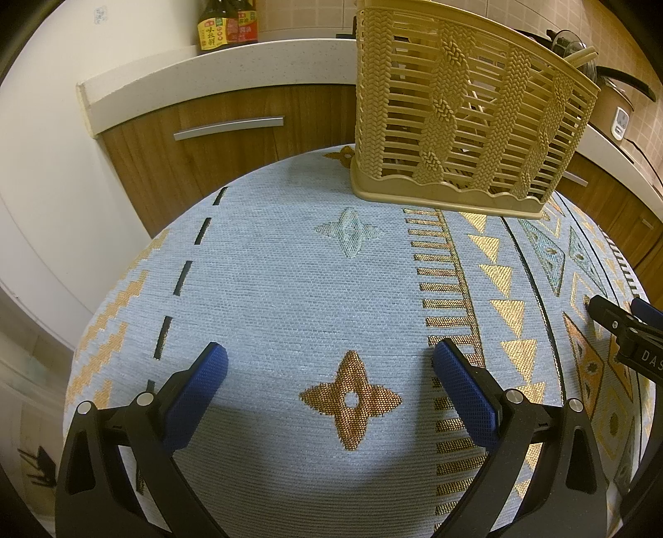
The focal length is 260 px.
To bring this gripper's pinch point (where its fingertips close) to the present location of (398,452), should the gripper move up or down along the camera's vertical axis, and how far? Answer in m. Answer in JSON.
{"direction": "down", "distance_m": 0.041}

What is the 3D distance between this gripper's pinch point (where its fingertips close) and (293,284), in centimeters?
3.8

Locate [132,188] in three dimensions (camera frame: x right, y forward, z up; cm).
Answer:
(-32.7, 30.6, 14.5)

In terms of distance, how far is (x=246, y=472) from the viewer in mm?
82

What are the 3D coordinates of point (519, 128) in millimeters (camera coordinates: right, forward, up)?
(124, 111, 98)

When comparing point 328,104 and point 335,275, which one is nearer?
point 335,275

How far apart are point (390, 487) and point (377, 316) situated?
0.277ft

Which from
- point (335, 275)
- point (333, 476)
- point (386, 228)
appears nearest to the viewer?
point (333, 476)

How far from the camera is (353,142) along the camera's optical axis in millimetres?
265

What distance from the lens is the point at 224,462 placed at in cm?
8.3

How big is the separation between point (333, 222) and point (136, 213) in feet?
1.329

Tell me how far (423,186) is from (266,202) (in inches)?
4.55

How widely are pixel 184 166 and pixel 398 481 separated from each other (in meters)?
0.391

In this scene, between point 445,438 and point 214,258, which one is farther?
point 214,258

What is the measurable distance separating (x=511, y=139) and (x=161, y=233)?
10.50 inches

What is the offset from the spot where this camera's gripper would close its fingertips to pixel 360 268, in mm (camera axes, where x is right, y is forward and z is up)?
(17, 14, 39)

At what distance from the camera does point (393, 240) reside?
0.157 metres

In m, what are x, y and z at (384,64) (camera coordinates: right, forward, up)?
(0.029, 0.100, 0.115)

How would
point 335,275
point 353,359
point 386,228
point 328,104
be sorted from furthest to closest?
1. point 328,104
2. point 386,228
3. point 335,275
4. point 353,359

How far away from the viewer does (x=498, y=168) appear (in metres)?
0.141

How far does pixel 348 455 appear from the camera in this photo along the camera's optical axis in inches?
3.47

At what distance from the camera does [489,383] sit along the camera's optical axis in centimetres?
7.0

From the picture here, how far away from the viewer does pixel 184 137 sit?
242mm

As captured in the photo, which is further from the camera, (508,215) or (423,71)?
(508,215)

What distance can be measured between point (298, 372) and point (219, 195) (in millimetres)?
157

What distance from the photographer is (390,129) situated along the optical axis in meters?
0.136

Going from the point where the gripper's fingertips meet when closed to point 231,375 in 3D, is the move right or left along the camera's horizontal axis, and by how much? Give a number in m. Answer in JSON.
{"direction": "left", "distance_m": 0.047}
